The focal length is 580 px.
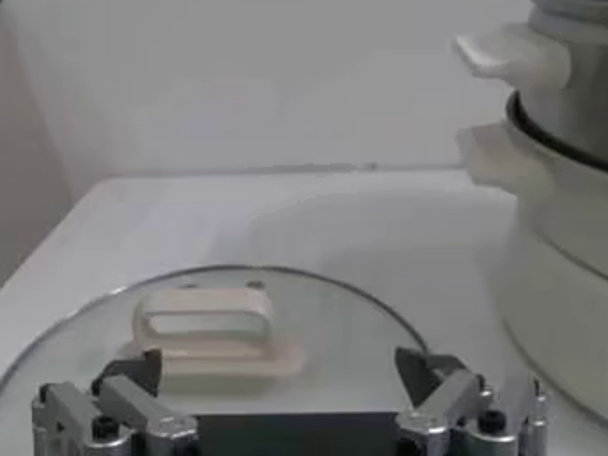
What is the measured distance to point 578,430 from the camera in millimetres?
333

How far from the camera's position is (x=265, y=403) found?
354 millimetres

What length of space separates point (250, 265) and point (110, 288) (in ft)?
0.393

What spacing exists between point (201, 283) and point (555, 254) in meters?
0.263

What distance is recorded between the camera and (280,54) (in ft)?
2.072

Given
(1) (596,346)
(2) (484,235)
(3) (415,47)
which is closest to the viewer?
(1) (596,346)

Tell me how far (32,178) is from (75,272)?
270mm

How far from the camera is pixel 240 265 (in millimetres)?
503

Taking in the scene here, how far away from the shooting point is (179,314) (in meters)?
0.330

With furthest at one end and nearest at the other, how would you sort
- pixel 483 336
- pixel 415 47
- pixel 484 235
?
pixel 415 47 → pixel 484 235 → pixel 483 336

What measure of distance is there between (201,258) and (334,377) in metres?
0.193

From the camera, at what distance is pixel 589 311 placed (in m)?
0.316

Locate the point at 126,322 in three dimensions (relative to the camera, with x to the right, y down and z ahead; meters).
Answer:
(-0.134, 0.071, 0.428)

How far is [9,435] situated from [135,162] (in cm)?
41.9

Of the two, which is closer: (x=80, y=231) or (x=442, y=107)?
(x=80, y=231)

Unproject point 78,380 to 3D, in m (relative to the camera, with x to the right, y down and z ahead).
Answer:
(-0.148, 0.100, 0.371)

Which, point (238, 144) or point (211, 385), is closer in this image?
point (211, 385)

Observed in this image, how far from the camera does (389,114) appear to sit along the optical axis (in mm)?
656

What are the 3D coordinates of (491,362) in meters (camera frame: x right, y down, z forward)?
(0.119, 0.086, 0.385)

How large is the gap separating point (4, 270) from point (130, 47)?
1.195 ft

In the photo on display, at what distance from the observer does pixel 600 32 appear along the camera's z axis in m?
0.266

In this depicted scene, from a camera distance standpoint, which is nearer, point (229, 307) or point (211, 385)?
point (229, 307)

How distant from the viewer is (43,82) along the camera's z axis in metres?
0.655
